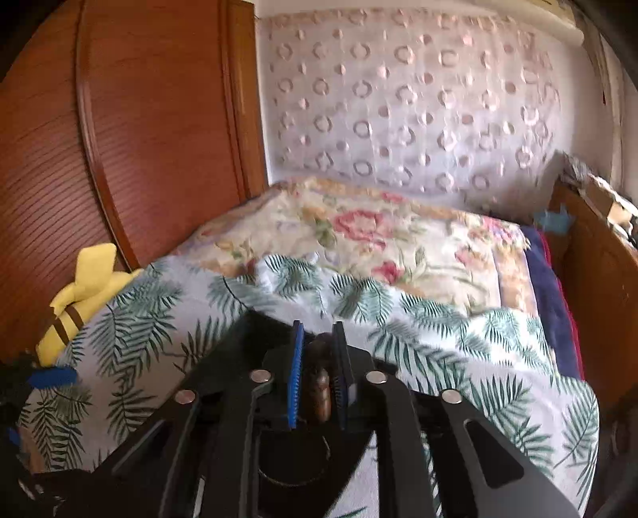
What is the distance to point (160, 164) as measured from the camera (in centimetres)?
74.8

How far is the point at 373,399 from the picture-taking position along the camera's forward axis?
7.3cm

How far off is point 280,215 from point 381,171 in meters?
1.158

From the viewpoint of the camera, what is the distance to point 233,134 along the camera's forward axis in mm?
1043

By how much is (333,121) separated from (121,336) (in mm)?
1960

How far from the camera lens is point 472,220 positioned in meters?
0.991

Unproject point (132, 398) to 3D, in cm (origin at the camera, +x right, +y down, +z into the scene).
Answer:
(-19.3, 13.6, 17.4)

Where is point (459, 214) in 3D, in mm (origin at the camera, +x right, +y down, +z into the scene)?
(692, -266, 1037)

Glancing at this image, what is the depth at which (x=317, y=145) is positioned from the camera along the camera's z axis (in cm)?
187.5

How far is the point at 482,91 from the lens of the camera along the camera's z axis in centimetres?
106.0

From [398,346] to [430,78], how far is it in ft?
6.038

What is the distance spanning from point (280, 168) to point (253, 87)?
0.821 meters

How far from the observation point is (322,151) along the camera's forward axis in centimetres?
189.2

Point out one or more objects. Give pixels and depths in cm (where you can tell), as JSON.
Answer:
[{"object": "wooden wardrobe", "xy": [119, 139]}, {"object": "box", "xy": [247, 334], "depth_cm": 18.8}]

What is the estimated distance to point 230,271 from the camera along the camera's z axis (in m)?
0.723

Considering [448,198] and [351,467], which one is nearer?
[351,467]

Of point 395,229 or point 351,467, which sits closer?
point 351,467

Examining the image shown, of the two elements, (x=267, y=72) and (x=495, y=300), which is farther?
(x=267, y=72)
